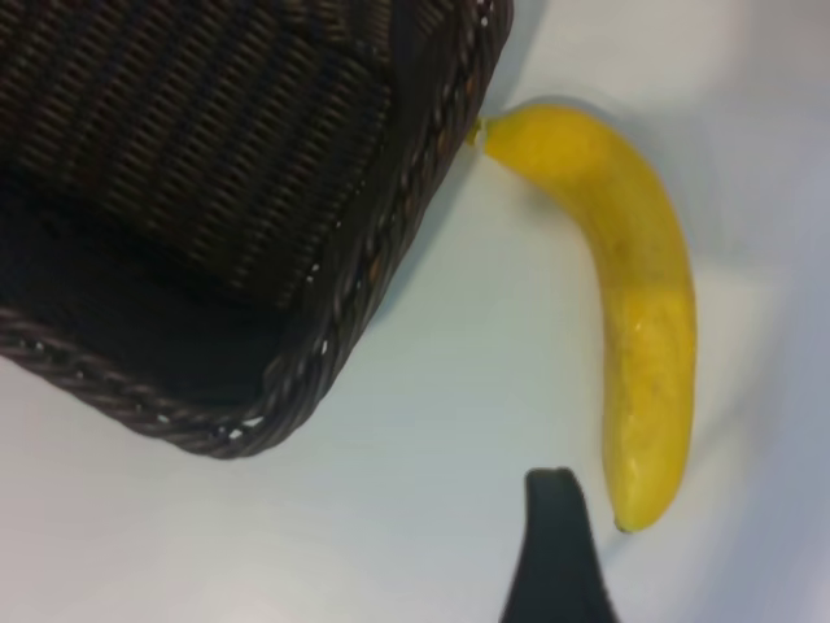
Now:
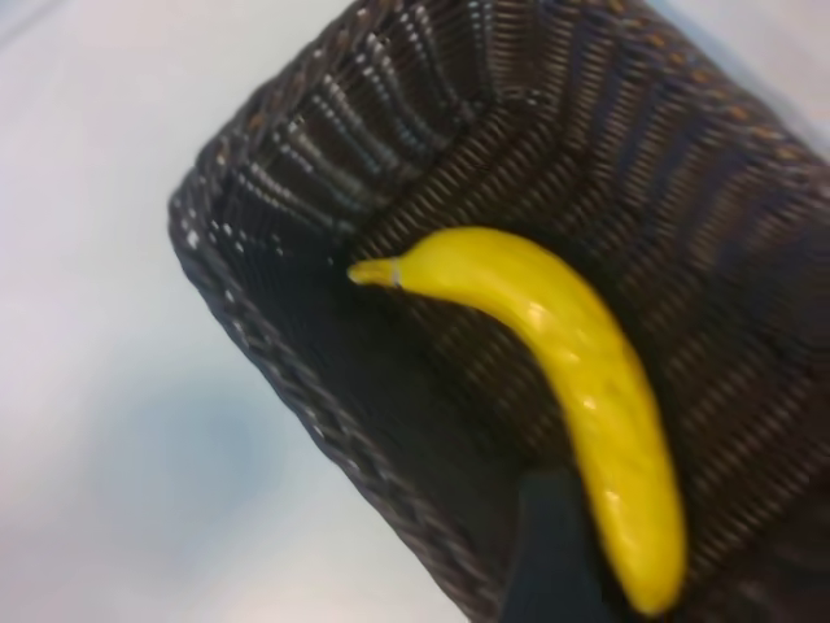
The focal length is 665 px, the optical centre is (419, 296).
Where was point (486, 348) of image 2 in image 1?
[77, 138]
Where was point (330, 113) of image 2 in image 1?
out of view
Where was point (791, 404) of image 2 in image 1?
[376, 101]
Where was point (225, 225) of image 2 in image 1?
out of view
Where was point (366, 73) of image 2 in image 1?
out of view
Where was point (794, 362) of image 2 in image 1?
[369, 62]
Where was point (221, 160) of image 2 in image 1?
out of view
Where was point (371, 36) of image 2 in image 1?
out of view
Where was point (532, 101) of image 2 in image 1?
out of view
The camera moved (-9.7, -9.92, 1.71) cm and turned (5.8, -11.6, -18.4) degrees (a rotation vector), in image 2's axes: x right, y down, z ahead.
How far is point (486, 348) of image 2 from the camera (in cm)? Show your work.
In image 1: (77, 138)
Lens distortion: small
Without the rotation = (77, 138) rotated by (-5.8, 11.6, 18.4) degrees = (286, 145)
Disparity in y = 145 - 348 = -203 px
Pixels from centre = 145 - 296 = -151 px
Depth = (focal length × move down - pixels from centre × move ahead) / disparity = (665 × (-9.92) - (-151) × 1.71) / (-203) = (-6596.8 - (-258.21)) / (-203) = -6338.59 / (-203) = 31.2 cm
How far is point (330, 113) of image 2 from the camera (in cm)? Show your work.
In image 1: out of view, so can't triangulate
Estimated depth ≈ 27.0 cm
